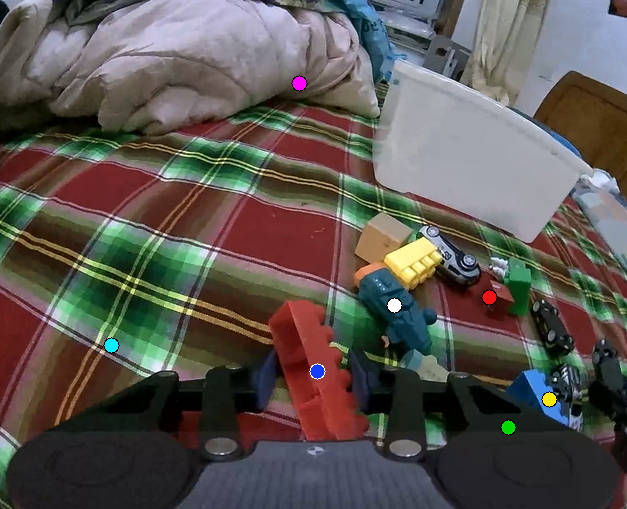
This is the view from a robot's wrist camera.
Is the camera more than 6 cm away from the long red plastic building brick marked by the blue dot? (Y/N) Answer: Y
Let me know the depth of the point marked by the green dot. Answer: 5.6 cm
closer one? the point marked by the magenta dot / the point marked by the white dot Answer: The point marked by the white dot
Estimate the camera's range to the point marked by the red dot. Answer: 21.2 cm
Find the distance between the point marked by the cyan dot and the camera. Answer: 13.7 cm
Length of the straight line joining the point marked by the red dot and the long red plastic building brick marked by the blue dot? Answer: 16.2 cm
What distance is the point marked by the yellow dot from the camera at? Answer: 13.5 cm
